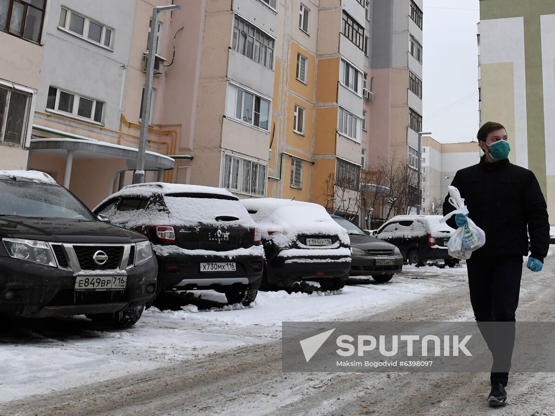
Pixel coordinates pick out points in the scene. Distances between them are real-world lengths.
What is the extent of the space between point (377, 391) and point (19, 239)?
350cm

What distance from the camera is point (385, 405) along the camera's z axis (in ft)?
11.9

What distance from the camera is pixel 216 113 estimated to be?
838 inches

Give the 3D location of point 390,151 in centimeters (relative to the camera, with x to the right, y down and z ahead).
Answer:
(822, -412, 4006)

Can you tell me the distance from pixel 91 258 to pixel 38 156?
45.8 ft

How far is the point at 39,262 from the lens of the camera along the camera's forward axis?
505 centimetres

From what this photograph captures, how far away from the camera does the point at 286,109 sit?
2936cm

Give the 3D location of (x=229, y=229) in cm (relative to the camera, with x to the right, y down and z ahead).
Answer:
(-67, 30, 759)

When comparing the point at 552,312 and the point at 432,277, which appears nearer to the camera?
the point at 552,312

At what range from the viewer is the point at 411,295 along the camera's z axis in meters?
10.6

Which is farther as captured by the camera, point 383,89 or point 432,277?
point 383,89

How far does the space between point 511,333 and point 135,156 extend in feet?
47.3

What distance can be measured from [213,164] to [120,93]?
4.35 metres

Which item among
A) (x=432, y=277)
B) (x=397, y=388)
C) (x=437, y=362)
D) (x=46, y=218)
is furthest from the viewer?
(x=432, y=277)

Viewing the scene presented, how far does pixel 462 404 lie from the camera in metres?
3.70

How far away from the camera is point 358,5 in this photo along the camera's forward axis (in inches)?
1339

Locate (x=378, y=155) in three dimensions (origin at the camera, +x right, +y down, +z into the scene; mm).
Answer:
(7311, -3799, 39934)

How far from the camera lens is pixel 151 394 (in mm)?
3767

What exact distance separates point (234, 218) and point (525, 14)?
53.9m

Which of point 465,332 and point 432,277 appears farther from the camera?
point 432,277

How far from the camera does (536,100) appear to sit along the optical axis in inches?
1941

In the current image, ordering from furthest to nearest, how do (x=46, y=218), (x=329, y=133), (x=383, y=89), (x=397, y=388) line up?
(x=383, y=89), (x=329, y=133), (x=46, y=218), (x=397, y=388)

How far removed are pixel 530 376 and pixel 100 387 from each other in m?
3.39
